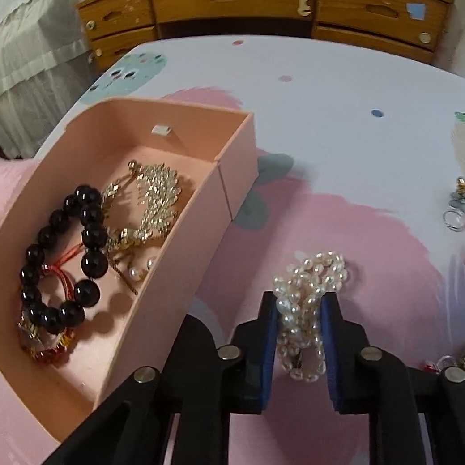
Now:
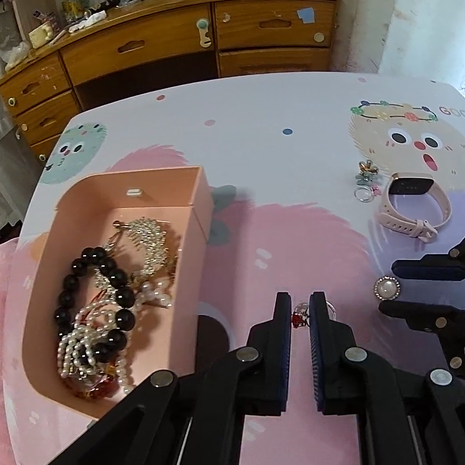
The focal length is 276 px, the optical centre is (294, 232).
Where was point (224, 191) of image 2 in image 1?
[278, 160]
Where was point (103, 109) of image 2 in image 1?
[171, 42]
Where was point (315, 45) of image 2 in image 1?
[419, 45]
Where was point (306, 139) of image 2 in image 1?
[397, 130]
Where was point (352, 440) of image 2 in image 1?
out of view
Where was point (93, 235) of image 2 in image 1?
[103, 171]
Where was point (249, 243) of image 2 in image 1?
[288, 239]
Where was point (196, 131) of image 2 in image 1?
[266, 84]
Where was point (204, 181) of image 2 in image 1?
[250, 138]
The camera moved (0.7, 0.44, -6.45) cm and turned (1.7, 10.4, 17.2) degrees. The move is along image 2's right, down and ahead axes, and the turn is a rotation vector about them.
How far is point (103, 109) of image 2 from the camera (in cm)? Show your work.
Match in image 1: (171, 42)
Lens distortion: too large to triangulate
Estimated depth: about 31.2 cm
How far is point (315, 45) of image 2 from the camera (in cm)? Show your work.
Match in image 1: (419, 45)
Lens distortion: too large to triangulate
Estimated depth: about 68.0 cm
